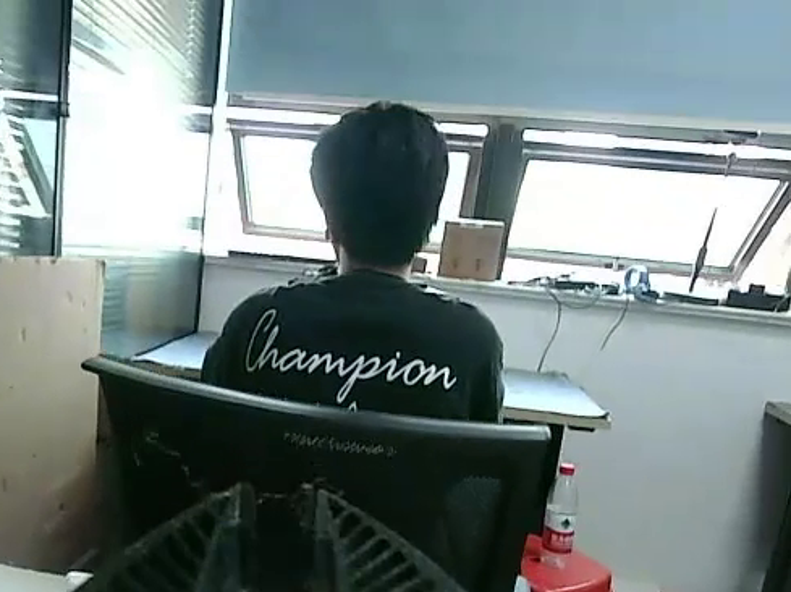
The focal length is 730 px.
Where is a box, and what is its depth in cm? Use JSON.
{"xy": [473, 243], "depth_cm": 218.1}
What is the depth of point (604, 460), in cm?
231.6
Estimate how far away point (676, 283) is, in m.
2.305
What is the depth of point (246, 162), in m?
2.385
